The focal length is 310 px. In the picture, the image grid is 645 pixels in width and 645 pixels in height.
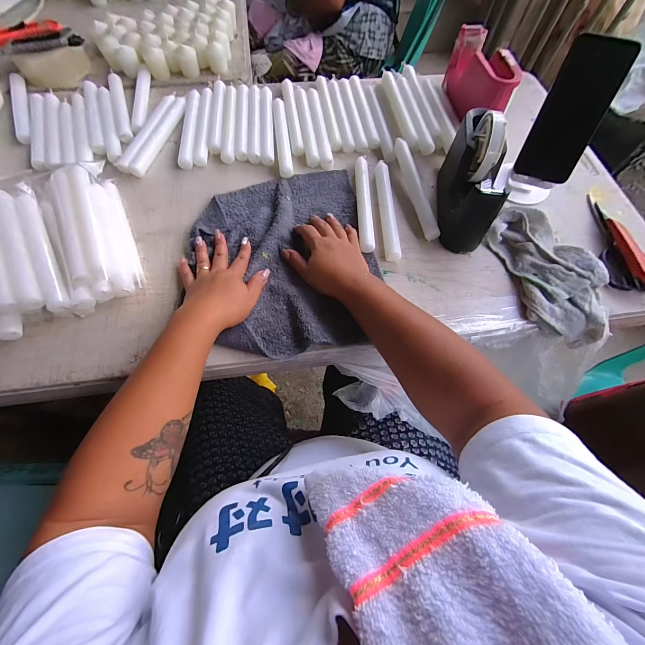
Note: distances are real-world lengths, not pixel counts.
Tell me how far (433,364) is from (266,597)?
22.9 centimetres

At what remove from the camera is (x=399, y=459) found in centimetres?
26.9

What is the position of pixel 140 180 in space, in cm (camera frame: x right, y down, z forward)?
(-29.7, -23.1, 51.2)

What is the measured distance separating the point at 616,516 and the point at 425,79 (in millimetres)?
709

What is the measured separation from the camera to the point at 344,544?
16.9 centimetres

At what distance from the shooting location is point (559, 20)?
139.3cm

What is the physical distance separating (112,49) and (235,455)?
778 millimetres

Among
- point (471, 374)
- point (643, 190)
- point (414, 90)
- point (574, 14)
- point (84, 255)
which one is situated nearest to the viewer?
point (471, 374)

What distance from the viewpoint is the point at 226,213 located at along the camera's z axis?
18.90 inches

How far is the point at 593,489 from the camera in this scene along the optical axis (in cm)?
19.7

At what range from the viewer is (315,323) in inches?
15.40

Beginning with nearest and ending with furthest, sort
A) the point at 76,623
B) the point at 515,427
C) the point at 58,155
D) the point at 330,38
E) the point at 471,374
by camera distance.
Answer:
the point at 76,623
the point at 515,427
the point at 471,374
the point at 58,155
the point at 330,38

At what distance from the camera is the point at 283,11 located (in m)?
1.057

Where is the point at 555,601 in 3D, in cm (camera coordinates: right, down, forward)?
(9.3, 11.2, 12.6)

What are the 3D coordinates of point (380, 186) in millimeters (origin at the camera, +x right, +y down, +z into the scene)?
(94, -220, 510)

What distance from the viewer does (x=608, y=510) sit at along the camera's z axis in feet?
0.603

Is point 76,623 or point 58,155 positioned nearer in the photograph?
point 76,623

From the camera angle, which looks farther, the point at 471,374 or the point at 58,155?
the point at 58,155

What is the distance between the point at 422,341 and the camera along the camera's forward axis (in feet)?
1.073

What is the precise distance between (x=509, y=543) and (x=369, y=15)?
130.8 centimetres

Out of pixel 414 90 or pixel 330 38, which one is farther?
pixel 330 38

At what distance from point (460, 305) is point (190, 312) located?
34.2 centimetres

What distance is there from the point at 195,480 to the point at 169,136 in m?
0.567
